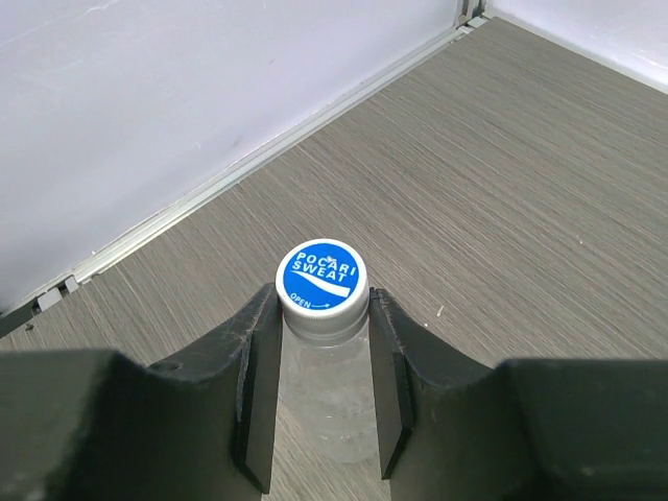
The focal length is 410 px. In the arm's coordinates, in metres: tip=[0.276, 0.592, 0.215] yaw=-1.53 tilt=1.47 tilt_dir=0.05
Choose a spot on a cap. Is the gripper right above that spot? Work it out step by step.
Cap: pixel (320, 276)
Spot straight below the gripper: (327, 299)
Gap right in the image ≈ 0.001 m
Gap up in the image ≈ -0.005 m (measured parallel to the ground, though from here the point appears above the landing spot)
Image right, in the arm's axes = (cos(yaw), sin(yaw)) = (cos(-1.53), sin(-1.53)) = (0.041, -0.999)
Image up, in the arm's axes = (-sin(yaw), cos(yaw)) = (0.999, 0.041)
Move = gap right × image right + gap up × image up = 0.001 × (0.041, -0.999) + (-0.005) × (0.999, 0.041) = (-0.005, -0.001) m
New position = tip + move = (0.276, 0.592) + (-0.005, -0.001) = (0.271, 0.591) m
Distance to move = √((-0.005)² + (-0.001)²) = 0.005 m
Lined up (within 0.02 m)? 0.005 < 0.02, so yes
